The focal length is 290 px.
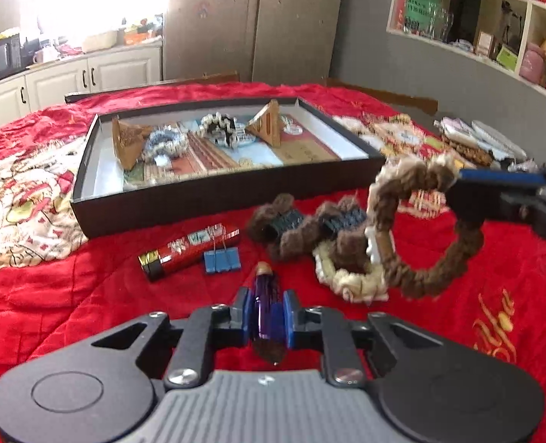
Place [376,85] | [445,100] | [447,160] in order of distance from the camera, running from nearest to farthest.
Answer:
[447,160] < [445,100] < [376,85]

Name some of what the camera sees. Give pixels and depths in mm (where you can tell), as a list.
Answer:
- black tray (194, 209): 239 mm
- purple lighter (265, 308)
- brown-cream scrunchie (423, 228): 273 mm
- red cloth (79, 289): 171 mm

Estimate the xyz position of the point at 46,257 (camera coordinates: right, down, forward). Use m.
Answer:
(-0.192, 0.030, 0.184)

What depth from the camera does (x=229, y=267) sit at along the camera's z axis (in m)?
0.203

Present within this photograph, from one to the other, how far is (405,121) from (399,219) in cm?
36.3

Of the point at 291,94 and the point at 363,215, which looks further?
the point at 291,94

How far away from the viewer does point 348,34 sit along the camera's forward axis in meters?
1.313

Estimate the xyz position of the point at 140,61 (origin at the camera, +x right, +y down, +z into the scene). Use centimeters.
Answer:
(-77.8, -95.6, 135.6)

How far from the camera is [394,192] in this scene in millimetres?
141

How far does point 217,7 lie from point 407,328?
1458mm

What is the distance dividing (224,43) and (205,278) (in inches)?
53.52

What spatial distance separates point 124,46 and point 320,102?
1.474 metres

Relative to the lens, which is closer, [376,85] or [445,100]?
[445,100]

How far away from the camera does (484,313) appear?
19.0cm

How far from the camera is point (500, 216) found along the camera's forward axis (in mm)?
97

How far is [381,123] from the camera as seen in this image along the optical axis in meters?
0.509

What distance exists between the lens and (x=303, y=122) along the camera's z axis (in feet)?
1.406

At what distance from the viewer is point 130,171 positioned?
0.926ft
